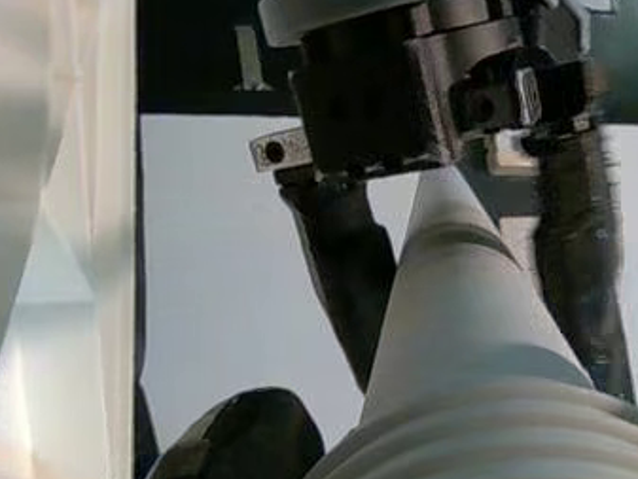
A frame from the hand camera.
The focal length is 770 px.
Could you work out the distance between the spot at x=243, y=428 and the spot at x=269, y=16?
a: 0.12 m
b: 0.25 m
a
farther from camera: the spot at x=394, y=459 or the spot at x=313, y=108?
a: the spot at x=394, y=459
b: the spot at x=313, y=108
b
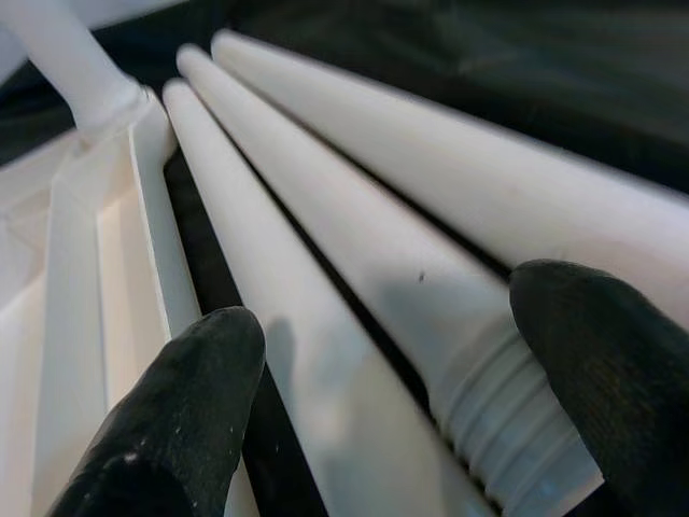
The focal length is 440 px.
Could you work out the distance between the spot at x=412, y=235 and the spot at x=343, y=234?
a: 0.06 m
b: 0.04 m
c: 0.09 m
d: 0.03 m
d
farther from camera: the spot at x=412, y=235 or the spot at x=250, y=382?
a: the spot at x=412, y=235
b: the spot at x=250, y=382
a
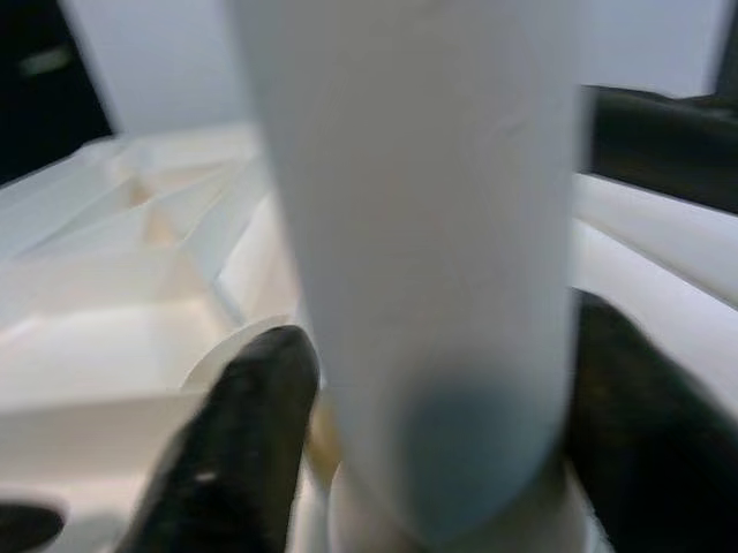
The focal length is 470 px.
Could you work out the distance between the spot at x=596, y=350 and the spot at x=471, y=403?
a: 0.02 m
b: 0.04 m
a
